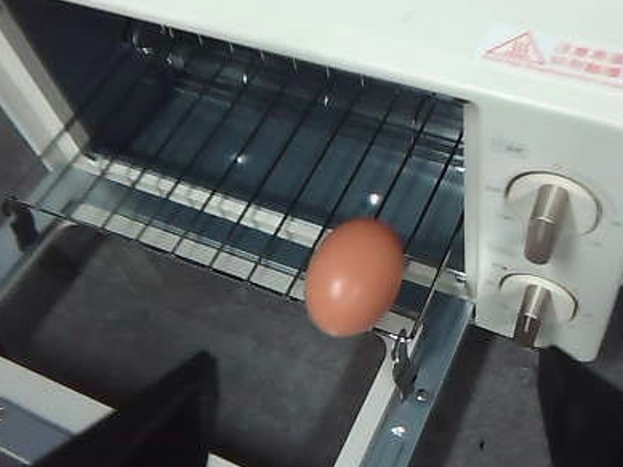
Determine the axial distance between the fingertips and the oven at pixel (252, 34). (Unit: cm) Round it. Answer in JSON.
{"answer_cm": 18}

How far forward, along the gripper's axis, is the egg at pixel (354, 272) from the tips of the jaws (cm)? Round it. Answer in JSON.
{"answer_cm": 17}

Operator question: is the oven at pixel (252, 34) on the right of the gripper? Answer in JSON.
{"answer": false}

Relative to the gripper, where exactly is the warning sticker at pixel (526, 48): left/right, above/below, ahead/behind (cm)? Round it. Answer in JSON. Use signs: + is right and up and forward.
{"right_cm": 5, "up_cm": 3, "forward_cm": 16}

Need the left-right offset of the egg at pixel (354, 272) wrt the fingertips. (Unit: cm) Round it. Answer in JSON. Use signs: + is right.
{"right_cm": -1}

